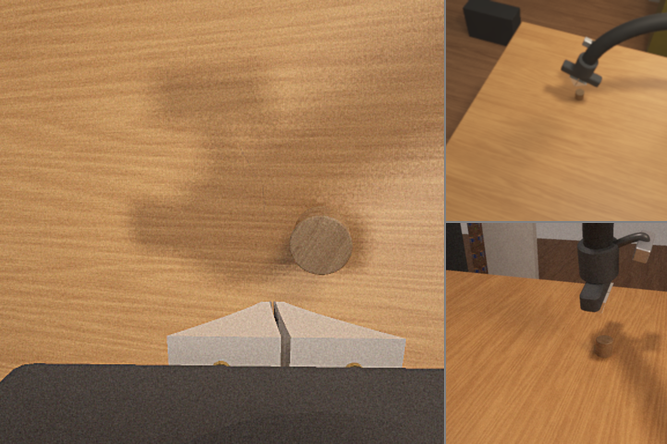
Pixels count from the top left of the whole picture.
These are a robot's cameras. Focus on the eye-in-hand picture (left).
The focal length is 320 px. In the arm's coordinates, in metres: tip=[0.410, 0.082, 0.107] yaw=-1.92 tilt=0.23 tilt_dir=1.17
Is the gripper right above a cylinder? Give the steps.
Cylinder: at (320, 241)
Spot straight below the gripper: (292, 252)
Offset right in the picture ≈ 0.018 m
Offset up in the picture ≈ 0.019 m
Picture right, in the arm's axes = (cos(yaw), sin(yaw)) = (cos(-1.92), sin(-1.92)) = (-0.342, -0.940)
Picture up, in the arm's axes = (-sin(yaw), cos(yaw)) = (0.940, -0.342)
Move = offset right · picture right + offset up · picture up = 0.018 · (-0.342, -0.940) + 0.019 · (0.940, -0.342) = (0.012, -0.023) m
Target = tip + move = (0.410, 0.082) + (0.012, -0.023) = (0.422, 0.059) m
Distance to move = √(0.012² + (-0.023)²) = 0.026 m
Lined up (within 0.02 m)? 0.026 ≥ 0.02, so no
